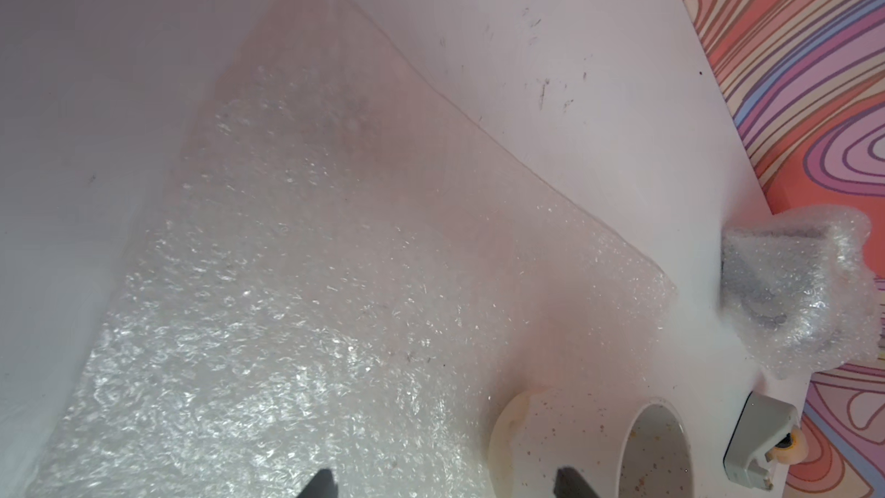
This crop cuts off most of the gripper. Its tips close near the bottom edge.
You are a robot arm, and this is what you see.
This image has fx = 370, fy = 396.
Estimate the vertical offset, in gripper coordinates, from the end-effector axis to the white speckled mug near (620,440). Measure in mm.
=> 57 millimetres down.
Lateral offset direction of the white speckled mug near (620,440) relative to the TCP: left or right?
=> Right.
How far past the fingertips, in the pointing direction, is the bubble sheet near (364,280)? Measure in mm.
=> 117 millimetres.
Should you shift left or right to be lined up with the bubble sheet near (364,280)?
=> Left.
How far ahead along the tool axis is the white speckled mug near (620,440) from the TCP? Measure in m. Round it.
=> 0.07 metres.
